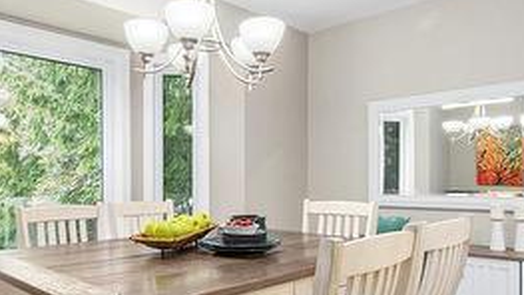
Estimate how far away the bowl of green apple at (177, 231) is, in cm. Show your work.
Endpoints: (131, 240), (214, 223)
Physical size ≈ 30.5 cm
Size in the image = √((214 - 131)² + (240 - 223)²) = 85 px
Focal length ≈ 460 px
Distance from the camera = focal length · physical size / size in the image = 460 · 30.5 / 85 = 165.1 cm
